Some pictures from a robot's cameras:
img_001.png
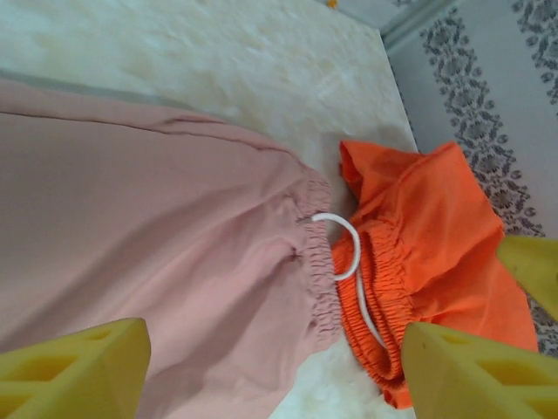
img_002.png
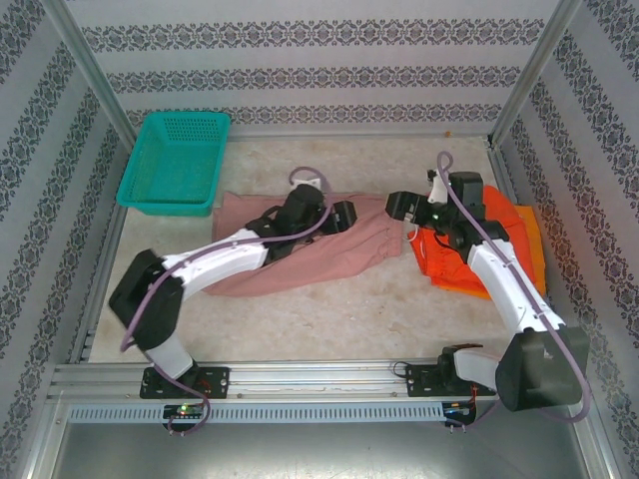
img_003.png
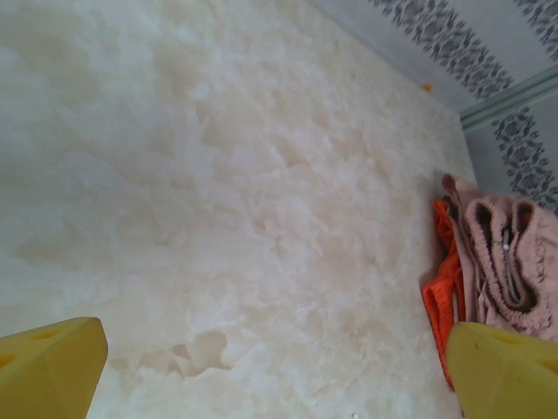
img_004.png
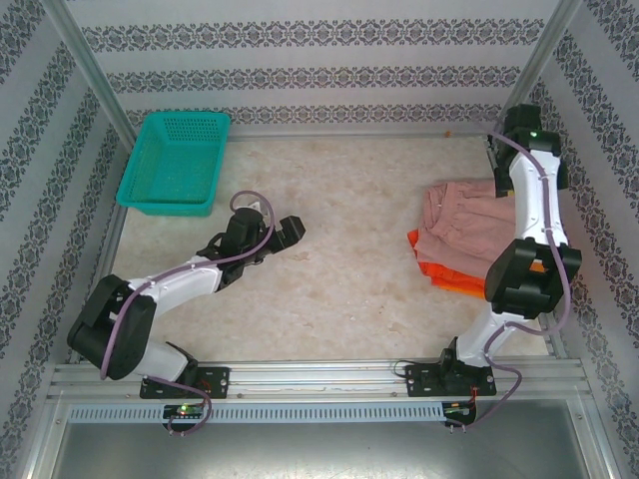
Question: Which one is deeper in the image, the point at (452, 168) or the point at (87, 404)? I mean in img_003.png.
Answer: point at (452, 168)

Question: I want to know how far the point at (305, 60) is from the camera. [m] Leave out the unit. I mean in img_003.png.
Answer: 0.407

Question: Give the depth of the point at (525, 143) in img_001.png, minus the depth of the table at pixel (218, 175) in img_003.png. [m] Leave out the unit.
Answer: 0.227

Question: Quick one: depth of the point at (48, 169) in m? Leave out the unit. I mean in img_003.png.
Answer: 0.199

